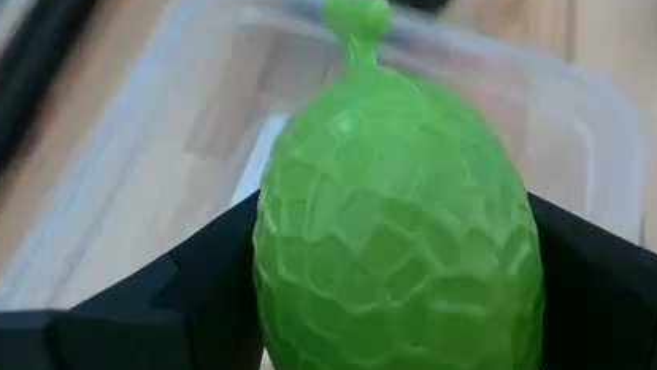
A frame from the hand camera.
Estimate the distance from the fingertips to the bumpy green fruit located at x=394, y=237. Round it.
Answer: Approx. 4 centimeters.
